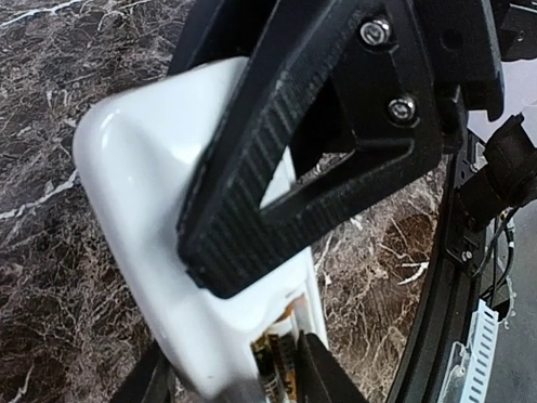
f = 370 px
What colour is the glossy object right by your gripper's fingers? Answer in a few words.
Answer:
Glossy white.
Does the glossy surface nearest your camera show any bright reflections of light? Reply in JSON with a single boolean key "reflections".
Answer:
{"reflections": true}
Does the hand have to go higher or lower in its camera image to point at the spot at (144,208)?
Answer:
up
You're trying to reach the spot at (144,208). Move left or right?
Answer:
left
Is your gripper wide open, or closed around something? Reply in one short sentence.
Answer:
My gripper is closed around something.
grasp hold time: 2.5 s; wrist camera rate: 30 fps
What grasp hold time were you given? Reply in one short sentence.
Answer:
The grasp hold time is 2.5 s.
